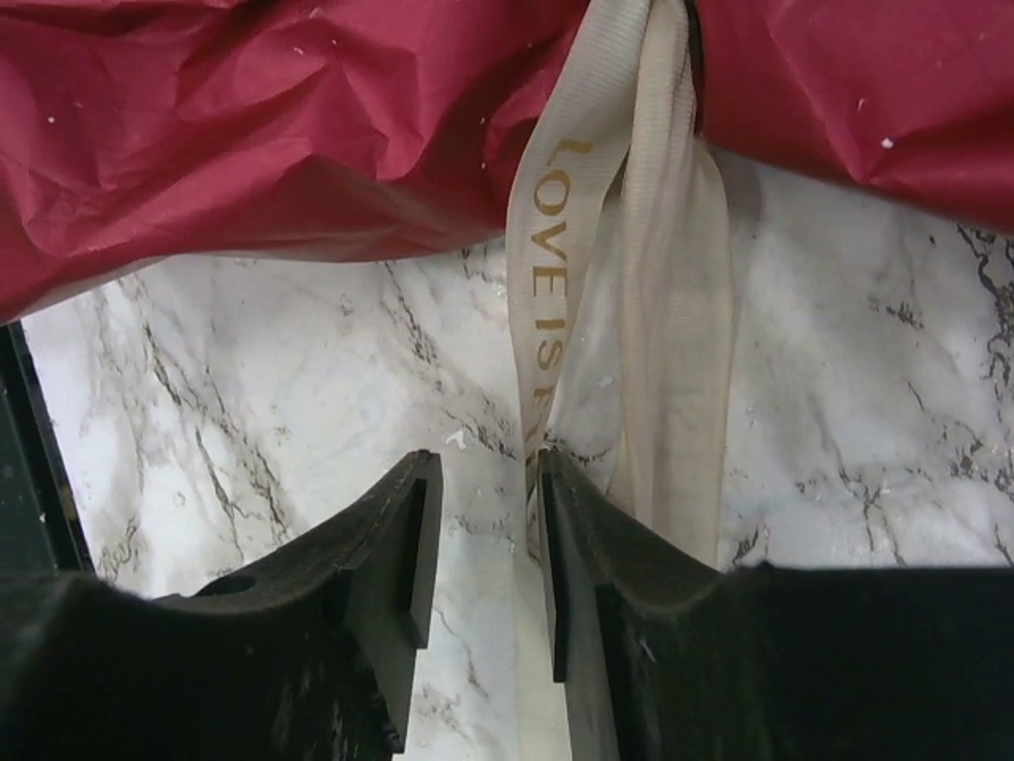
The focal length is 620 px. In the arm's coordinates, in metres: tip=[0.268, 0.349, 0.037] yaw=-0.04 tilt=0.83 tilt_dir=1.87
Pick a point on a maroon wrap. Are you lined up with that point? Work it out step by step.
Maroon wrap: pixel (884, 95)
Going straight down, the gripper lands at: (519, 448)
Offset right in the picture ≈ 0.074 m
Offset up in the picture ≈ 0.064 m
Picture right, in the arm's axes = (cos(yaw), sin(yaw)) = (cos(-0.04), sin(-0.04)) = (0.999, -0.040)
Picture up, in the arm's axes = (-sin(yaw), cos(yaw)) = (0.040, 0.999)
Move = offset right * picture right + offset up * picture up = 0.074 * (0.999, -0.040) + 0.064 * (0.040, 0.999) = (0.076, 0.061) m
Goal = tip + move = (0.268, 0.349) + (0.076, 0.061) = (0.344, 0.410) m
Length of the move = sqrt(0.076^2 + 0.061^2) = 0.097 m
Lined up (within 0.02 m)? 0.097 >= 0.02, so no
